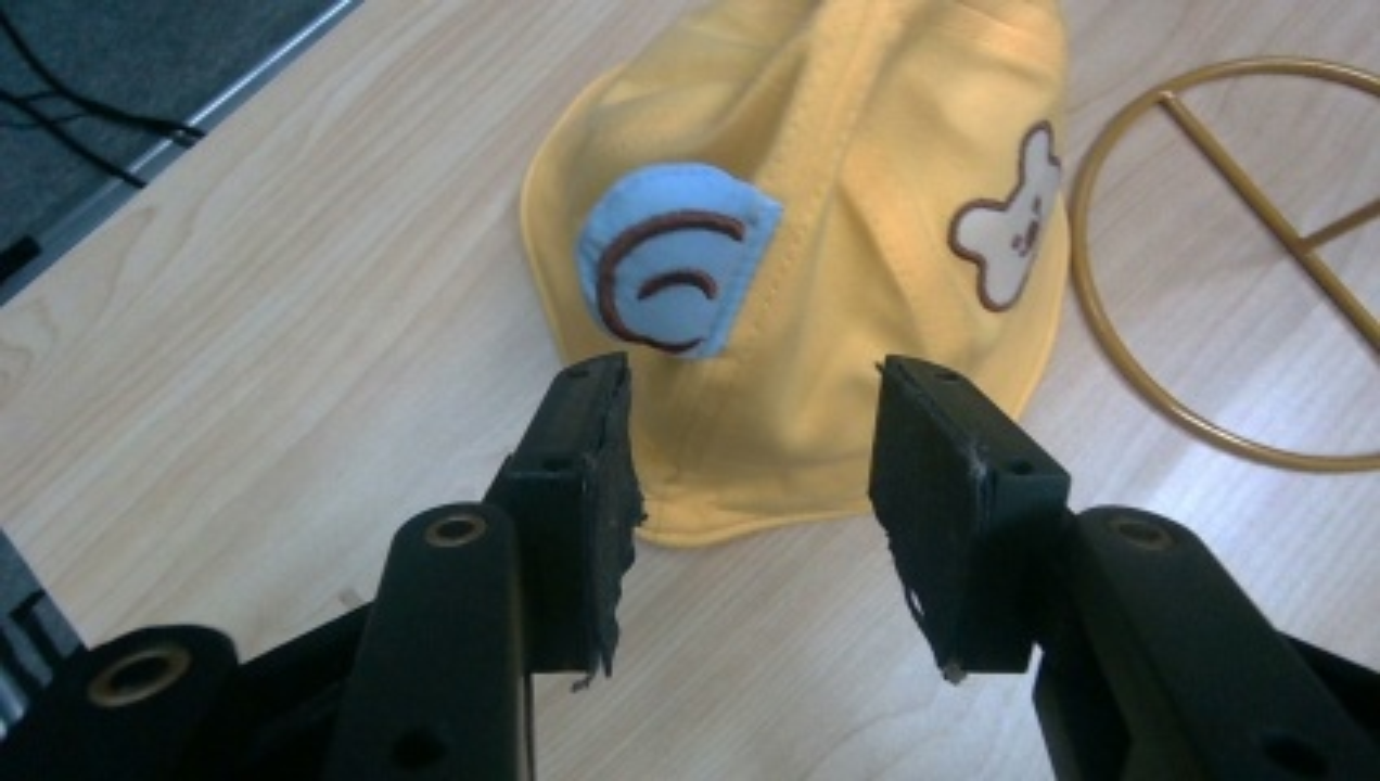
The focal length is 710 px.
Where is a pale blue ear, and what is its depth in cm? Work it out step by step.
Pixel: (675, 258)
Edge pixels: (586, 215), (746, 288)
Size in pixels = √((746 − 586)² + (288 − 215)²) = 176 px
True size ≈ 3.7 cm
Distance from the camera = focal length × true size ÷ size in pixels = 710 × 3.7 ÷ 176 = 14.9 cm
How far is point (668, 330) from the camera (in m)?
0.152
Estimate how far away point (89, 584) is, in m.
0.261
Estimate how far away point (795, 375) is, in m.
0.177
